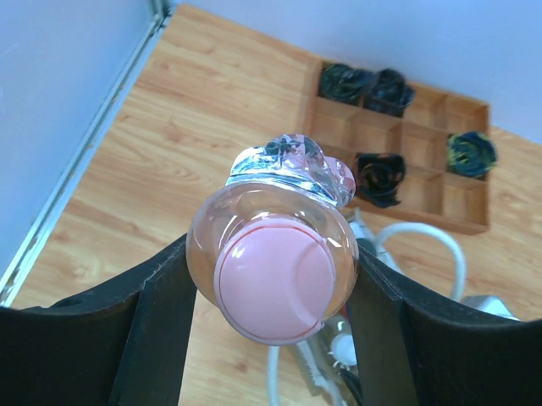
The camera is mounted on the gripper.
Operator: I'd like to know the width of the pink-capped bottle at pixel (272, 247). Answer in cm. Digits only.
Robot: 5.9
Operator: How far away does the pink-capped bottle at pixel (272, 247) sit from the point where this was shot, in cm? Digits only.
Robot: 9.2
